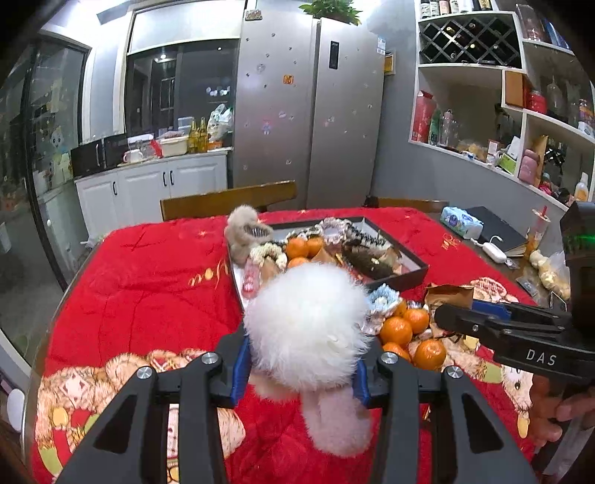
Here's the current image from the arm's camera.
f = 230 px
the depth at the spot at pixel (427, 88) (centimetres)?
89.2 cm.

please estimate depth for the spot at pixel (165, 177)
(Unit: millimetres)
The camera is 1362 mm from the spot at pixel (165, 177).

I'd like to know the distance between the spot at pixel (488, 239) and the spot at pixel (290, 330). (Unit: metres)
The distance is about 0.786 m.

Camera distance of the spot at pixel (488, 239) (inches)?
Somewhere near 21.7 in.

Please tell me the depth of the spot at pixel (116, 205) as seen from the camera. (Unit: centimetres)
About 130.7 cm from the camera.

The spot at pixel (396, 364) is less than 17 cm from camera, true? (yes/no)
yes

